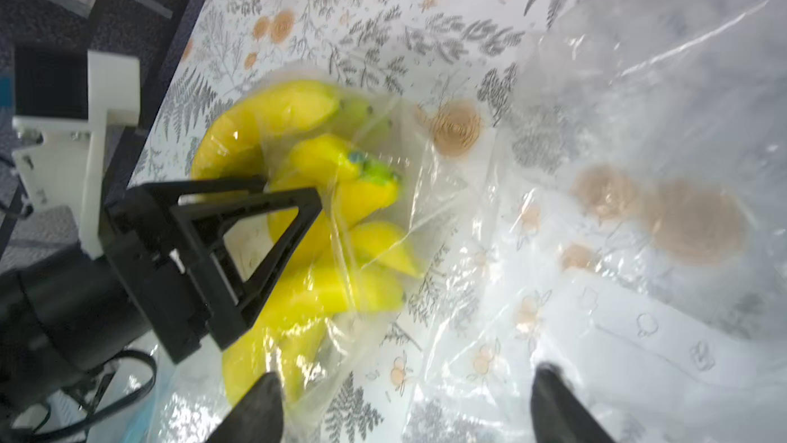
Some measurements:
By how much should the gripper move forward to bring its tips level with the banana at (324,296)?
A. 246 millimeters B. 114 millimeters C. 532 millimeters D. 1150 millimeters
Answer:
B
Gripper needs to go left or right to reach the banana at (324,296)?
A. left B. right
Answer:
A
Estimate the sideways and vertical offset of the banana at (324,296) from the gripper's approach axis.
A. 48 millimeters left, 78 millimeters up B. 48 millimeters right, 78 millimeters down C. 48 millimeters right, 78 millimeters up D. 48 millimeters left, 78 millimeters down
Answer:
D
